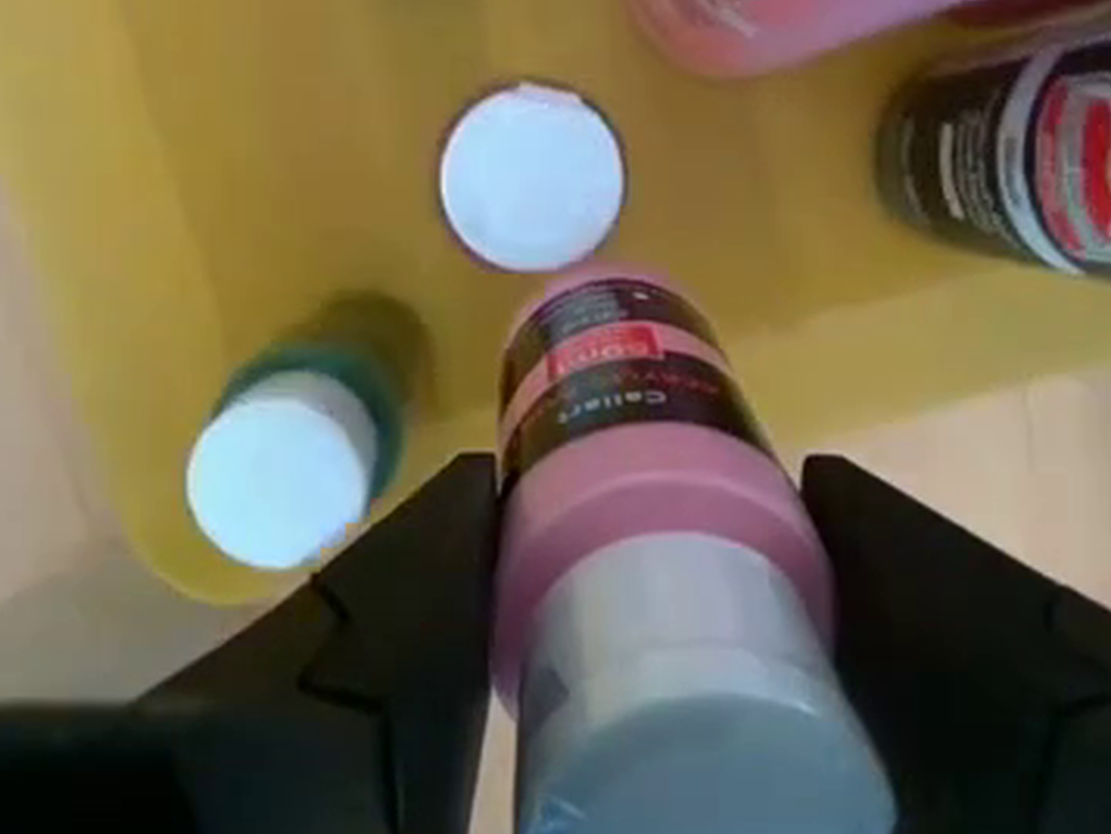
If x were measured rightward from the left edge, which of the translucent yellow tray at (219, 70) and the image centre would have the higher x, the object or the centre?

The centre

If the translucent yellow tray at (219, 70) were pushed a little toward the left edge of the frame, would it get farther from the centre?

Yes

